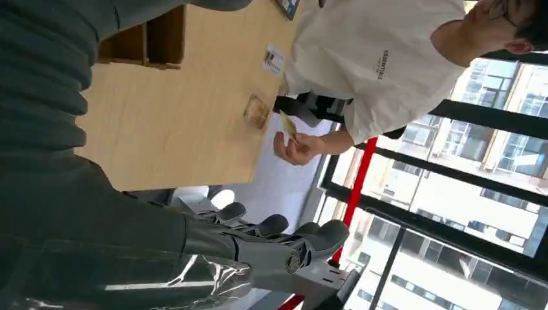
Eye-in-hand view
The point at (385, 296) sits 3.225 m from the camera.
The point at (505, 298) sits 2.696 m from the camera.
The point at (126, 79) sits 0.363 m from the camera.
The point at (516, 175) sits 2.637 m from the camera.
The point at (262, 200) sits 2.414 m from the camera.
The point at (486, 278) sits 2.774 m from the camera.
